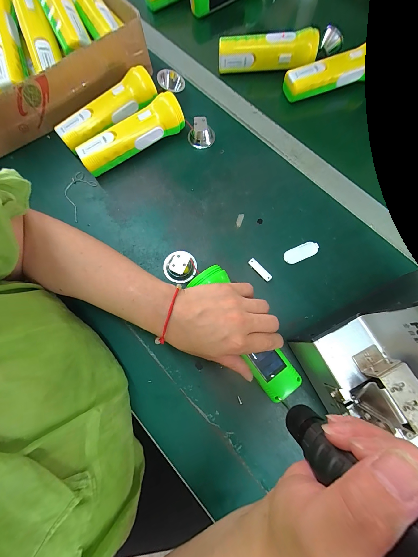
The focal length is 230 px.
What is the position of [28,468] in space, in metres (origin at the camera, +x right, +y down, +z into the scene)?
(-0.124, 0.131, 0.155)

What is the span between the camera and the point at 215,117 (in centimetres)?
37.8

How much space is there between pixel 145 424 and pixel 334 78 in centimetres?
60.7

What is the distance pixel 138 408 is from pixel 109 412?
2.12 inches

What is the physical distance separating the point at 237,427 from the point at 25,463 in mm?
200

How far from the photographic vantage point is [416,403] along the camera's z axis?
0.578 feet

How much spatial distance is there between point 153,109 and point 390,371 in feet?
1.422

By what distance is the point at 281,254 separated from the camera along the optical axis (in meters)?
0.320

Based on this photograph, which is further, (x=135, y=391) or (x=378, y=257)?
(x=378, y=257)

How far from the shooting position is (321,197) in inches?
13.70

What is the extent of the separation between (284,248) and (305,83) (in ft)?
0.981

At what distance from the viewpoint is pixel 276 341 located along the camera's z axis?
0.242 m

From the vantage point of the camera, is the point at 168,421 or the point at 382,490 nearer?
the point at 382,490

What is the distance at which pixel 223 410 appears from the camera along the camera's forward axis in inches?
10.62

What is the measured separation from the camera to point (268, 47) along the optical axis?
40.0 cm

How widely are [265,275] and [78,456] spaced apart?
267 millimetres

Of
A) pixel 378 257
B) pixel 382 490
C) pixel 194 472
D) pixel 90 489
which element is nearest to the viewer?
pixel 382 490

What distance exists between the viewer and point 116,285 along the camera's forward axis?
0.224 m

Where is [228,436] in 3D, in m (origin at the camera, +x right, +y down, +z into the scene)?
(0.023, 0.184, 0.264)

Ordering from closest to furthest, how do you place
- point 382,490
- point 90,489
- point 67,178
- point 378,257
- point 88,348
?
1. point 382,490
2. point 90,489
3. point 88,348
4. point 378,257
5. point 67,178

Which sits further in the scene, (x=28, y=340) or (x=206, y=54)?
(x=206, y=54)

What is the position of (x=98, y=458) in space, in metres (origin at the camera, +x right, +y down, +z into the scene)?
(-0.097, 0.158, 0.199)

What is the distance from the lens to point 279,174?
0.359 metres
